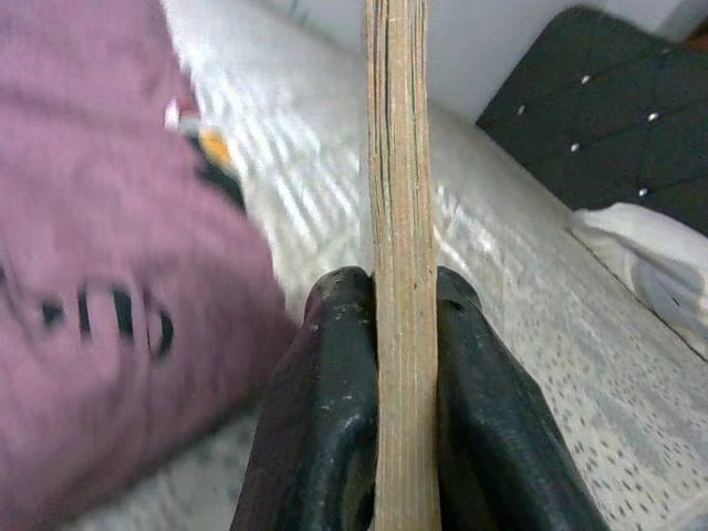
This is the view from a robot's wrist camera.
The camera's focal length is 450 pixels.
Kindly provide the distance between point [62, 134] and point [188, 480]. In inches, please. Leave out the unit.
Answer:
7.3
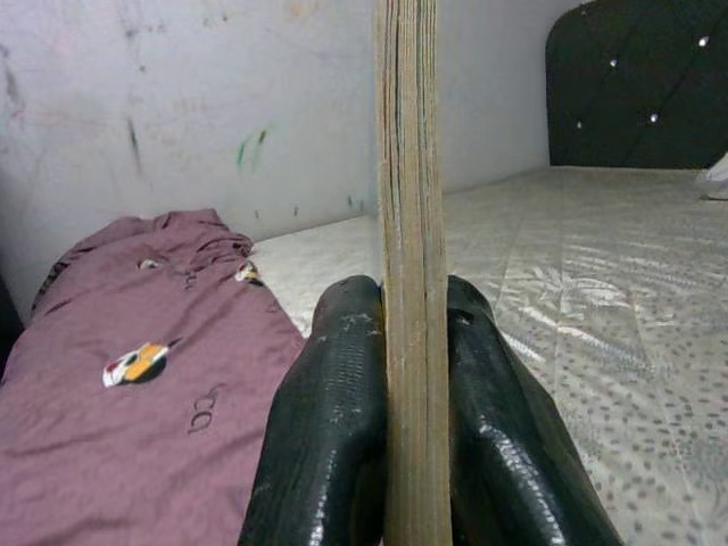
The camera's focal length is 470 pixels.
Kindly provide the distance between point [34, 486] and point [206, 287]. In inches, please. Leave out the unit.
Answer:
19.6
